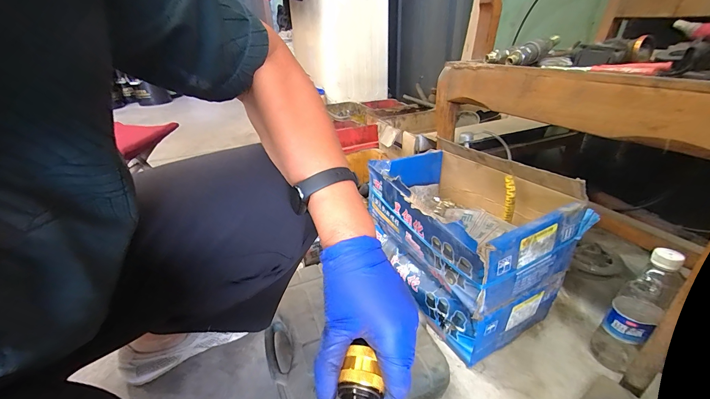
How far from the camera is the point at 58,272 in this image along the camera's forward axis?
16.2 centimetres

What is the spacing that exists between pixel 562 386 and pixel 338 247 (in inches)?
18.96

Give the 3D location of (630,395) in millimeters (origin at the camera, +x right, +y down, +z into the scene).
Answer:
(412, 293, 452)

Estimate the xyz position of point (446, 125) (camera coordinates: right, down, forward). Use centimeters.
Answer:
(21.5, -17.4, 71.2)

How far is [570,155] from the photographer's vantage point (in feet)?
3.05

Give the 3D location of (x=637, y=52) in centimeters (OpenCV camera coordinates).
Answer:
(53.3, -27.7, 57.1)

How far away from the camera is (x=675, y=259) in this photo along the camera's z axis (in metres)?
0.41

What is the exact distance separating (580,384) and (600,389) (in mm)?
26

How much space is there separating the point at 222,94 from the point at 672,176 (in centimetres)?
102.9

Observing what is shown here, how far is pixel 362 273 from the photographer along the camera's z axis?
0.821ft

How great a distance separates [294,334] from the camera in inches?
20.05

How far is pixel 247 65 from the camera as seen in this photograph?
0.901ft

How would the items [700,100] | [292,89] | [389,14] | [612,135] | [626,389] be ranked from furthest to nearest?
[389,14]
[626,389]
[612,135]
[700,100]
[292,89]

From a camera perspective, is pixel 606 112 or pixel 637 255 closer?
pixel 606 112

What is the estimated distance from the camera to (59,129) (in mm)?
156

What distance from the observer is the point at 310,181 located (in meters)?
0.28

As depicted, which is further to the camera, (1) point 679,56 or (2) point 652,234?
(2) point 652,234

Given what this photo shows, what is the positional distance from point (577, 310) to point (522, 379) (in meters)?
0.22

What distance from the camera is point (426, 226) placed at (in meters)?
0.49

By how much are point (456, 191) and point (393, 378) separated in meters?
0.57

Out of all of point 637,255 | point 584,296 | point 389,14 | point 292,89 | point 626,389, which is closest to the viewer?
point 292,89

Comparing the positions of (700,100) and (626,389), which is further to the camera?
(626,389)

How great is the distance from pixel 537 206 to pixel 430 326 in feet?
0.98
